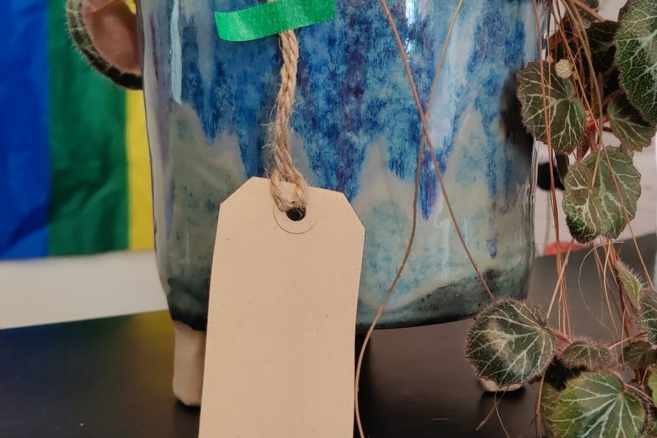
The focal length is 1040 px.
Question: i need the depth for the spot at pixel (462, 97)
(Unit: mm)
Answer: 355

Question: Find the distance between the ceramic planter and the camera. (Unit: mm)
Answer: 344

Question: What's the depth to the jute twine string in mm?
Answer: 334

